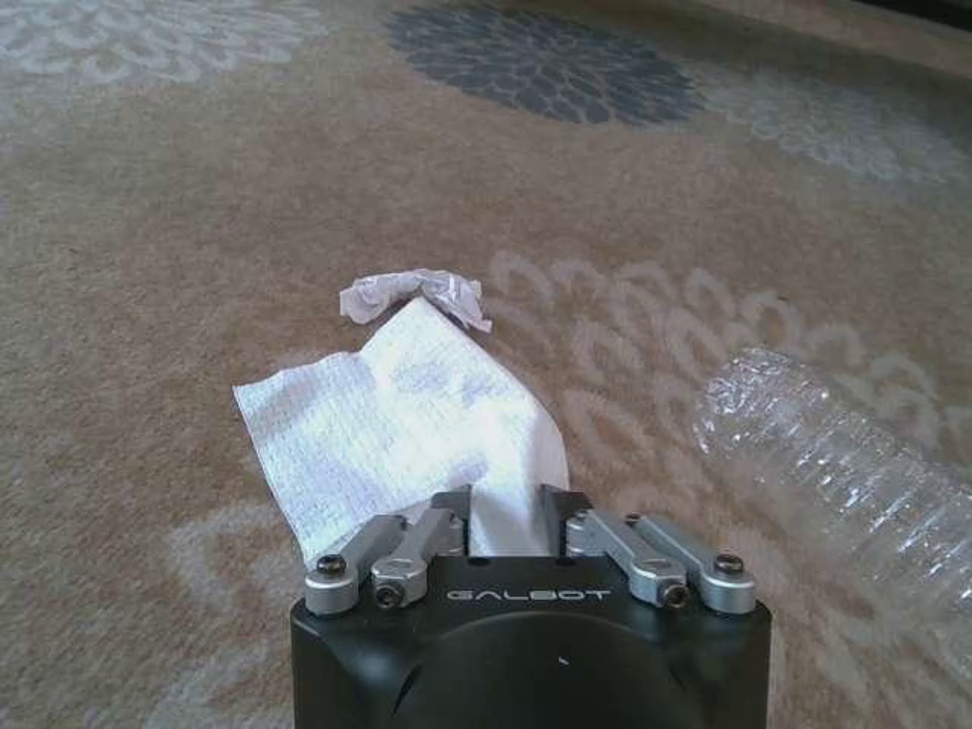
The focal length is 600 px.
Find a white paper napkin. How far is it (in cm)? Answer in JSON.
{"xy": [388, 427], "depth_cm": 25.9}
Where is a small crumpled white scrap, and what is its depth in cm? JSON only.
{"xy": [410, 287], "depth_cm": 31.9}
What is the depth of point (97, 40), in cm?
50.8
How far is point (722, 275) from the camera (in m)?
0.408
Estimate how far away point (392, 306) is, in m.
0.321
